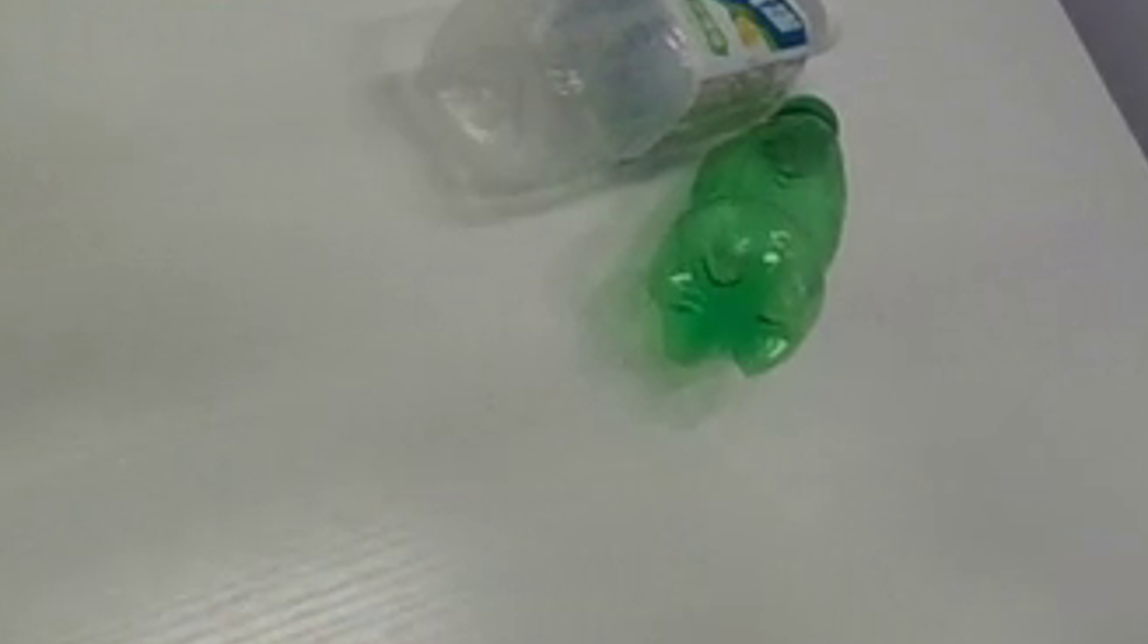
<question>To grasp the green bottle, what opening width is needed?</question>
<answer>6.1 cm</answer>
